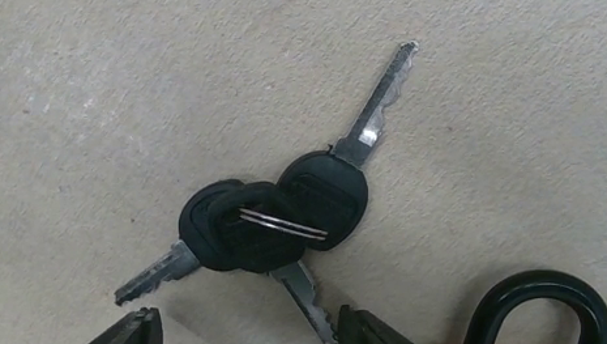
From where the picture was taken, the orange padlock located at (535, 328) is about 0.15 meters away.
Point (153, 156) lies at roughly 0.15 meters from the camera.
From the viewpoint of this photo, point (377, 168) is 0.14 meters away.
